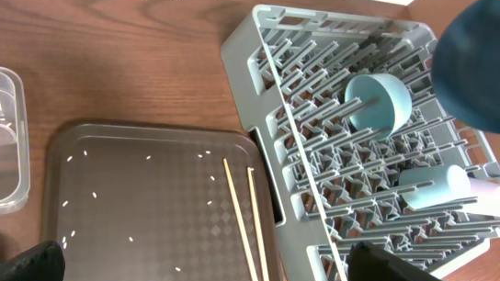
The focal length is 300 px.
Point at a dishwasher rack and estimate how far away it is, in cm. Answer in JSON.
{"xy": [302, 119], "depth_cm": 52.0}
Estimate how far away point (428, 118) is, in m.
0.652
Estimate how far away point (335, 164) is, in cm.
51.6
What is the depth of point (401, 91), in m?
0.482
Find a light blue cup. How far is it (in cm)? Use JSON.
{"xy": [380, 90], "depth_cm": 47.7}
